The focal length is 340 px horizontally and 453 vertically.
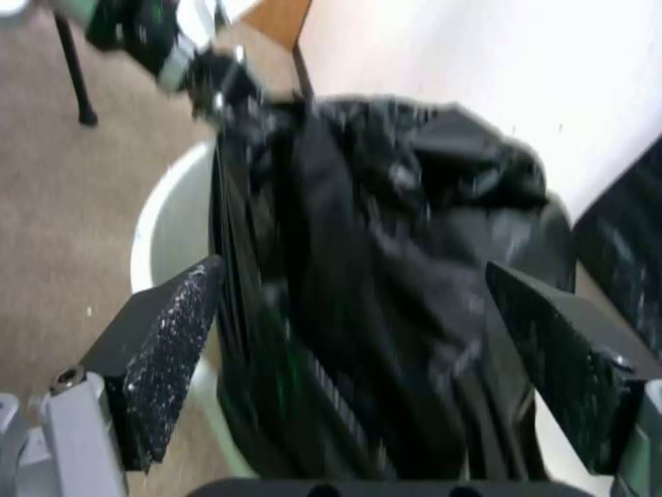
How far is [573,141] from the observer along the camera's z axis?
16.92 inches

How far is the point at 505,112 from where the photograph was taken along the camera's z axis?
0.53 metres

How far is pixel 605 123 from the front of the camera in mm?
401

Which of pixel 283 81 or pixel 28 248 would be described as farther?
pixel 283 81

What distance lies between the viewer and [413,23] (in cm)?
78.3

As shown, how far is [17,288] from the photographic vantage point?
467mm

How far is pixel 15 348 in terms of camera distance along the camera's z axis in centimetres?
42.8

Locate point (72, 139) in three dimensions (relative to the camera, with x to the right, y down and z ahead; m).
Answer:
(-0.518, -0.164, 0.655)

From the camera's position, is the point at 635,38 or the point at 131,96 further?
the point at 131,96

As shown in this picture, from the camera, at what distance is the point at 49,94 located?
2.249 ft

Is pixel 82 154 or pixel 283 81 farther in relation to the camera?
pixel 283 81

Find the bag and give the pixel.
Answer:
(387, 276)

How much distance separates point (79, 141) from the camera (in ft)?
2.16

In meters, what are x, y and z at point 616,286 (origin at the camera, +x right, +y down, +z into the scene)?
(0.291, 0.028, 0.340)

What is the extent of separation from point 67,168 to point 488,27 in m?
0.79

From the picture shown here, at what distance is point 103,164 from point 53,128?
0.343 ft

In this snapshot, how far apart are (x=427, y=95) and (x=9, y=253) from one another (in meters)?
0.75

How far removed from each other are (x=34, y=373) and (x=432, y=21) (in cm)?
82.6
